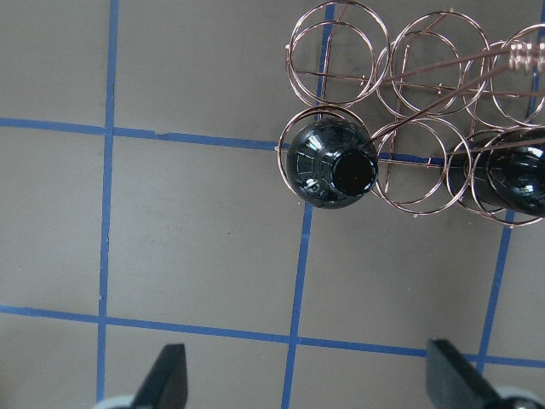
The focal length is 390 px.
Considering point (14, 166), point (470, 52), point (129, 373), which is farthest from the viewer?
point (129, 373)

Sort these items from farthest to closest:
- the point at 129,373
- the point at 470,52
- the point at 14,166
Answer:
1. the point at 129,373
2. the point at 14,166
3. the point at 470,52

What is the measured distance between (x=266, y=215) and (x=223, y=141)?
3.99 inches

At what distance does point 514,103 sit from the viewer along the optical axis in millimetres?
448

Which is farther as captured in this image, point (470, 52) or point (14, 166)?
point (14, 166)

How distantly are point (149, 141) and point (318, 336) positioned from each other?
0.318m

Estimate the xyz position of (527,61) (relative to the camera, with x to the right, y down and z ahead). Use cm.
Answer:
(9.3, -5.2, 14.6)

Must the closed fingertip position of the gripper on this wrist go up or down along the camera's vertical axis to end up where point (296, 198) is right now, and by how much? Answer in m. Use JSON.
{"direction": "up", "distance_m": 0.064}

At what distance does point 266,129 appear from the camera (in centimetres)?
46.1

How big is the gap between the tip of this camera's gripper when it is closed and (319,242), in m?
0.323

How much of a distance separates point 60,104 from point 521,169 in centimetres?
48.1

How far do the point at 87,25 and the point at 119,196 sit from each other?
199mm

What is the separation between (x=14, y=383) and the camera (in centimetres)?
52.2

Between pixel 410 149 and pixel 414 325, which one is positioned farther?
pixel 414 325

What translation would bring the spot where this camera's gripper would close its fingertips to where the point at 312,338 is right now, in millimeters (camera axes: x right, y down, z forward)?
(34, 113, 339)

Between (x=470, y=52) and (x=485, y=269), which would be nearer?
(x=470, y=52)

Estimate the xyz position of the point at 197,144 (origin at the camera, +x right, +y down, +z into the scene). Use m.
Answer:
(-0.095, -0.068, 0.465)

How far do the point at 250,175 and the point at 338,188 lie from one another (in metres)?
0.265

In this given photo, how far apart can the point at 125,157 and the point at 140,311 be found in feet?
0.640

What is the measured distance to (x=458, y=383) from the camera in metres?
0.119

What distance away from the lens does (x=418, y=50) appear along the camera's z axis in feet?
1.455

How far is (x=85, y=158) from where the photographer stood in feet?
1.547

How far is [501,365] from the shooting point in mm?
497

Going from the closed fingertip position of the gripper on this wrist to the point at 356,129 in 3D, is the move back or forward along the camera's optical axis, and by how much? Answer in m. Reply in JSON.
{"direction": "forward", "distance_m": 0.142}

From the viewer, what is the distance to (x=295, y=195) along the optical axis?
1.547 ft

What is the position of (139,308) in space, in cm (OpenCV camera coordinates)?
(-17.6, 13.5, 49.9)

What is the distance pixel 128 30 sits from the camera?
44.7 cm
